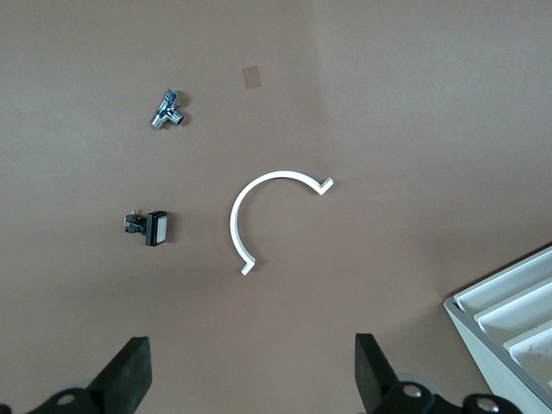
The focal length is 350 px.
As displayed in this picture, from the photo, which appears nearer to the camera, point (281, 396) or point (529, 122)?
point (529, 122)

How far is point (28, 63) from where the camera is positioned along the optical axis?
20.17 inches

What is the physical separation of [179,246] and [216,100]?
233mm

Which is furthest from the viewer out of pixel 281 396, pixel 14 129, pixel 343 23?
pixel 281 396

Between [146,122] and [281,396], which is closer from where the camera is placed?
[146,122]

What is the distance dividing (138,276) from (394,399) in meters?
0.533

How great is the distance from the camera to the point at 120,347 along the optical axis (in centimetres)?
58.3

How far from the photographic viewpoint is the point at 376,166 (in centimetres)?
52.3

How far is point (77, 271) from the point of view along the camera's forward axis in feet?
1.849

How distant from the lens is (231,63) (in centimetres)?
50.5

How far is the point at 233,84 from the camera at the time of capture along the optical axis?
51.0cm

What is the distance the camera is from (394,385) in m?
0.110

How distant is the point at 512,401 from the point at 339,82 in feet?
1.647

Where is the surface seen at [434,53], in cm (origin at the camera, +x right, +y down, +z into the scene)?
(22.7, -22.0, 49.5)

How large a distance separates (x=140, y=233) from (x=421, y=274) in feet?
1.485

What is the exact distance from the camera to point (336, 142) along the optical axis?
519 millimetres

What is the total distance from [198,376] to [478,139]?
590 mm

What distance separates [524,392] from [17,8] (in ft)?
2.695

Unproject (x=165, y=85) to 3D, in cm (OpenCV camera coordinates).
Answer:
(-16.4, -18.0, 51.2)

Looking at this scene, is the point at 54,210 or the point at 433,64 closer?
the point at 433,64

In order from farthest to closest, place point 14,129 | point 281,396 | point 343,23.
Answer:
point 281,396 > point 14,129 > point 343,23

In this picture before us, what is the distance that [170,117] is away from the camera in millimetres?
508

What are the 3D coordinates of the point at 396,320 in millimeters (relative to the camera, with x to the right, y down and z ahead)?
(197, 186, 562)
